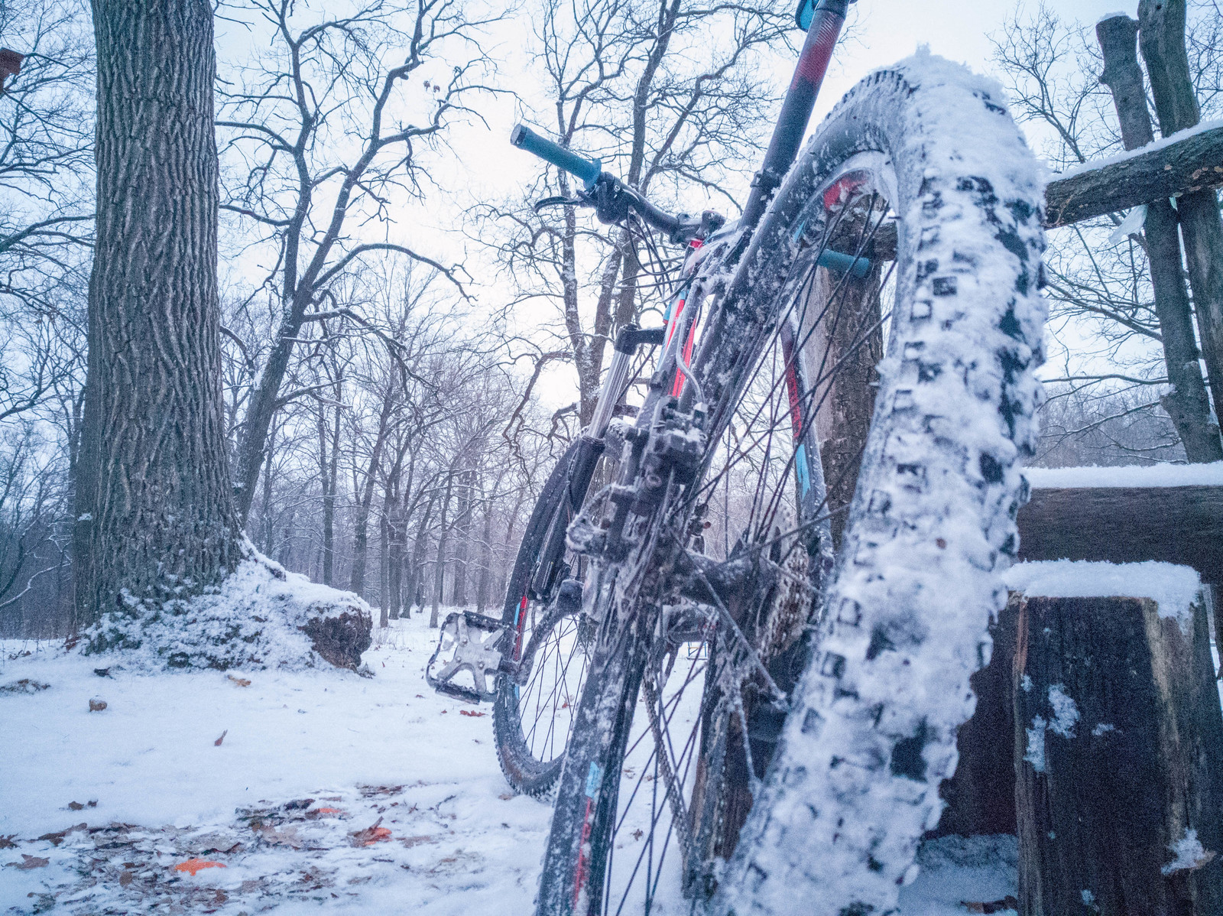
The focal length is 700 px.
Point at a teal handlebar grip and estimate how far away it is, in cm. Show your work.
Pixel: (556, 155)
Opposite edges: (510, 131), (598, 177)
Apparent size = √((598 − 510)² + (177 − 131)²) = 99 px
True size ≈ 12.0 cm
Depth = focal length × true size ÷ apparent size = 700 × 12.0 ÷ 99 = 84.8 cm
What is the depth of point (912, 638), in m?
0.331
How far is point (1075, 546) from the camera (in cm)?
68.3
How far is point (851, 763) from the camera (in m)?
0.326
